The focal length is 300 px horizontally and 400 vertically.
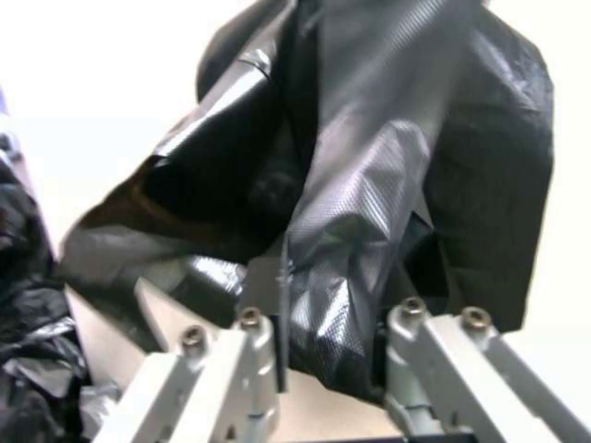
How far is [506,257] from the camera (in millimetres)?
262

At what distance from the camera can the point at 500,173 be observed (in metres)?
0.241

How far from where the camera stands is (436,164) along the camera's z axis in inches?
10.03

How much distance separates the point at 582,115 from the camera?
25.0cm

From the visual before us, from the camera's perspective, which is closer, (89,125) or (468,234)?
(468,234)

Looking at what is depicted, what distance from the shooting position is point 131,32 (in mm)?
372

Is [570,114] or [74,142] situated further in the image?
[74,142]

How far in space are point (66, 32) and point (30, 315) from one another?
45.9 cm

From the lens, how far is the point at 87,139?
0.462 m

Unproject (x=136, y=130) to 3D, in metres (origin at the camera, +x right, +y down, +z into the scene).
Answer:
(-0.222, -0.099, 0.419)

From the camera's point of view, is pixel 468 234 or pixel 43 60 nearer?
pixel 468 234

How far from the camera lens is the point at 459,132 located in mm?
242

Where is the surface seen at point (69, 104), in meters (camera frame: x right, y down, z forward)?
(-0.344, -0.137, 0.453)

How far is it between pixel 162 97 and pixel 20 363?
50.7 centimetres

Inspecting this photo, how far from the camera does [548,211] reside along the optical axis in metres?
0.282

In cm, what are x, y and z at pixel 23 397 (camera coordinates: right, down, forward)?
(-48.5, 23.4, 53.4)

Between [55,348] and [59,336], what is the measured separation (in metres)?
0.020

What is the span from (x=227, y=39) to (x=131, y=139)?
0.239 meters

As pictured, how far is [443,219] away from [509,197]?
0.168 feet

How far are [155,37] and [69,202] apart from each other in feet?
1.039

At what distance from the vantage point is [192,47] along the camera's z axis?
0.348 m
